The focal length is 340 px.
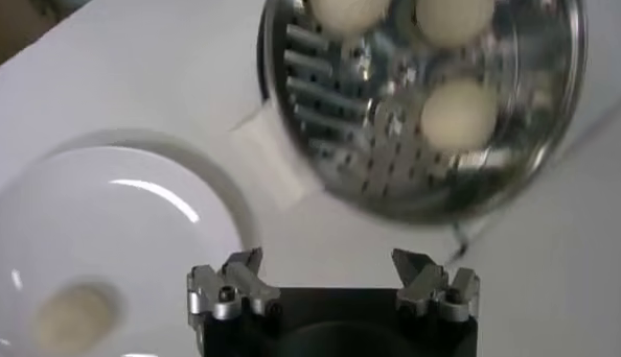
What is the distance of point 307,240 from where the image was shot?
50.5cm

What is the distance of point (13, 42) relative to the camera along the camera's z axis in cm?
100.8

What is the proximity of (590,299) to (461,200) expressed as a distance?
0.53 meters

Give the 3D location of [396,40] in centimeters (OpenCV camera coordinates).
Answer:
(8.8, -14.1, 34.6)

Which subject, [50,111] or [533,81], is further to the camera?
[50,111]

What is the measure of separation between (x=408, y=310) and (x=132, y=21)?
455 millimetres

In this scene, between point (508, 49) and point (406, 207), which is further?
point (508, 49)

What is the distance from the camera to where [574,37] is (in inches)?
12.26

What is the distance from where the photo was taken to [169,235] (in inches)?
17.91

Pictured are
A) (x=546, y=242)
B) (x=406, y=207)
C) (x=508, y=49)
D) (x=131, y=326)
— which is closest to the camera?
(x=406, y=207)

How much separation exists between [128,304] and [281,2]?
1.388ft

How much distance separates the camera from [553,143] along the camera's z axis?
1.049 ft

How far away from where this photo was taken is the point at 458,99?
334 millimetres

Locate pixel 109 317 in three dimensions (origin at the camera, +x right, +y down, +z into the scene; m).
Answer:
(-0.268, 0.185, 0.455)

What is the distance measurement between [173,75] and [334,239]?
1.040 ft

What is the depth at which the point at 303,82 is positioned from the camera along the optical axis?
331 mm

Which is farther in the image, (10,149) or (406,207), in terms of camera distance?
(10,149)

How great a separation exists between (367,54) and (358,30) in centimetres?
3.9

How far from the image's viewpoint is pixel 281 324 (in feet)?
0.47

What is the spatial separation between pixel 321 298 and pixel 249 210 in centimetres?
33.1

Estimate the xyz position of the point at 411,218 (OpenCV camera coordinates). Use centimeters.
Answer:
(9.1, 3.6, 30.7)

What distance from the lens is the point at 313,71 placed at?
332mm

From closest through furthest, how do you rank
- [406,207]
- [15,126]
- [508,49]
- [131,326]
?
[406,207] < [508,49] < [15,126] < [131,326]
